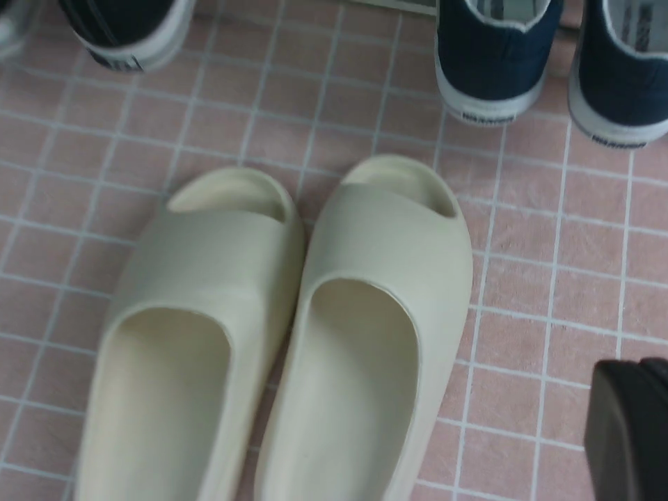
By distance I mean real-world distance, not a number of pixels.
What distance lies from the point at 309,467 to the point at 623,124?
10.99 inches

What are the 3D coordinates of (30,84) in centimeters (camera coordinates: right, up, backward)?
(-23.5, 12.9, -50.8)

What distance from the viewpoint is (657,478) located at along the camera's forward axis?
0.076 m

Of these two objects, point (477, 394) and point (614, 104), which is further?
point (477, 394)

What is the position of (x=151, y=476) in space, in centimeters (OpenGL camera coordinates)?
(-11.4, -14.1, -40.2)

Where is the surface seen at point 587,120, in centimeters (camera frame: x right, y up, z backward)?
(14.9, 7.7, -36.5)

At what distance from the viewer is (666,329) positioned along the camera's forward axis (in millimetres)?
420

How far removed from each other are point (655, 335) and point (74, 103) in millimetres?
459

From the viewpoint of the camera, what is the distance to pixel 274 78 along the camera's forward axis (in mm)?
496

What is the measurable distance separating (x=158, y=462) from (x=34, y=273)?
0.166m

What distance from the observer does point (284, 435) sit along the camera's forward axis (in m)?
0.393

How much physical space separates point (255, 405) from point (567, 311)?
22.1cm

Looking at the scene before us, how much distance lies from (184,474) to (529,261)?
0.271 metres

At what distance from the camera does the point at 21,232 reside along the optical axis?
1.550 ft

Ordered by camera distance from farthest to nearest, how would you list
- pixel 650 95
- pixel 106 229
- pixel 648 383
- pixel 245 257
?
1. pixel 106 229
2. pixel 245 257
3. pixel 650 95
4. pixel 648 383

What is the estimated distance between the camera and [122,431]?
403 mm

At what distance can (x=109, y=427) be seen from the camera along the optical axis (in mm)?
398

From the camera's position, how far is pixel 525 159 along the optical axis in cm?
46.3

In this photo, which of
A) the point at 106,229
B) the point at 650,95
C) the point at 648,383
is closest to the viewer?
the point at 648,383

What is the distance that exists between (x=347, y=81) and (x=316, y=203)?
0.102 m

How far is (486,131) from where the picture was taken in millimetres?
472

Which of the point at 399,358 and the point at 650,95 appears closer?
the point at 650,95
